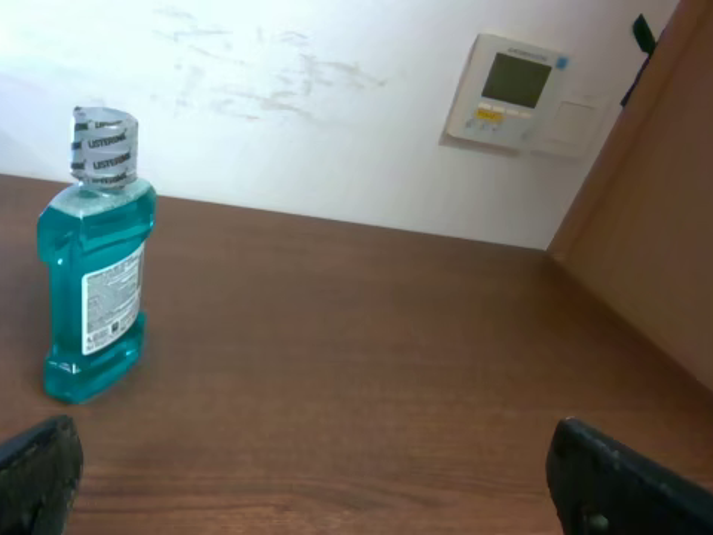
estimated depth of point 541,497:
34 centimeters
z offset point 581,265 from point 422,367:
31 centimeters
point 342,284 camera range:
51 centimeters
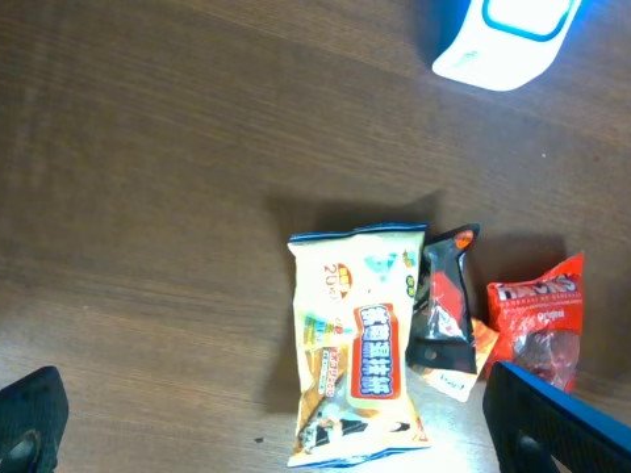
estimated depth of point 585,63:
45 centimeters
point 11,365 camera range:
35 centimeters
